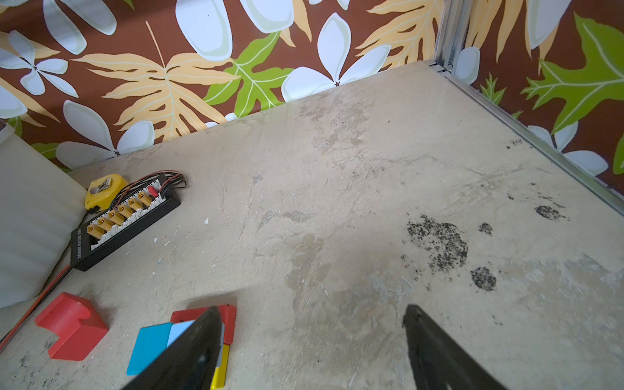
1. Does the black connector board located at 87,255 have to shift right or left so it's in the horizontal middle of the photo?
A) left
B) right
B)
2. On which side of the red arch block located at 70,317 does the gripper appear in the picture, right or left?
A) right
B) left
A)
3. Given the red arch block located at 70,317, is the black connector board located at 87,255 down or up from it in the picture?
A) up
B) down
A)
